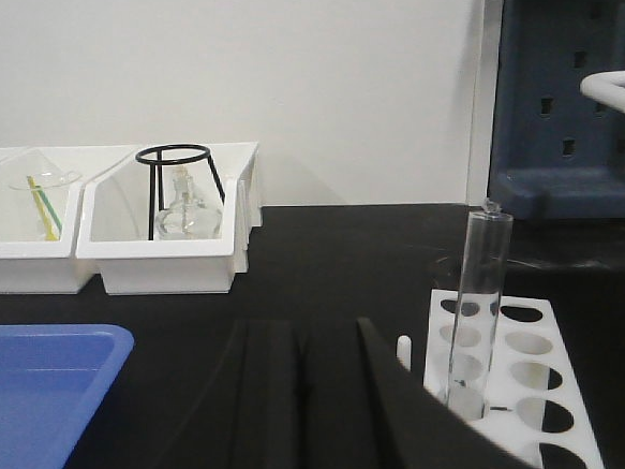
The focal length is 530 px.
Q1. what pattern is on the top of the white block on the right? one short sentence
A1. It has rows of round holes.

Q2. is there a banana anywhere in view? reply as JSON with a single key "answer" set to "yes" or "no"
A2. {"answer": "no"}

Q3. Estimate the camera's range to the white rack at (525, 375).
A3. 41.5cm from the camera.

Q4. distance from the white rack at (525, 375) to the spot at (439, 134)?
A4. ~40.2cm

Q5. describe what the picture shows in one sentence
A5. A dark tabletop holds a white rack with a clear cylinder standing in it, white bins with glassware at the back left, and a blue tray at the lower left, with a pale wall behind.

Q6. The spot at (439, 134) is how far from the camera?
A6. Approximately 73.3cm.

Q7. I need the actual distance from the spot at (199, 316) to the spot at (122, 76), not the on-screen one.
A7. Roughly 40.5cm in a straight line.

